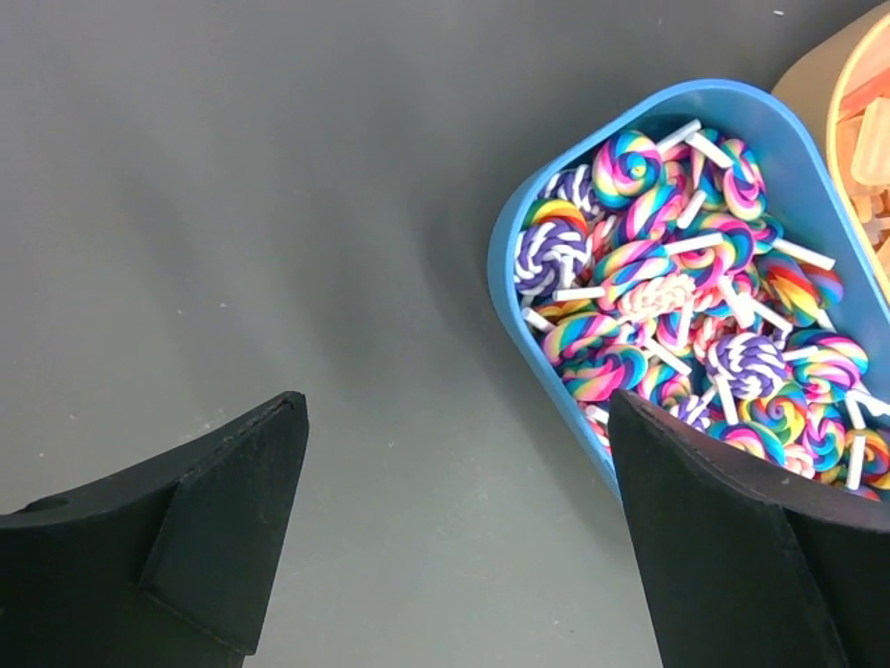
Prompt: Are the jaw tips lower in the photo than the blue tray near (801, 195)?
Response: Yes.

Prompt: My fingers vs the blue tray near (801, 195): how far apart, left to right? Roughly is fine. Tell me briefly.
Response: Approximately 11cm to the right.

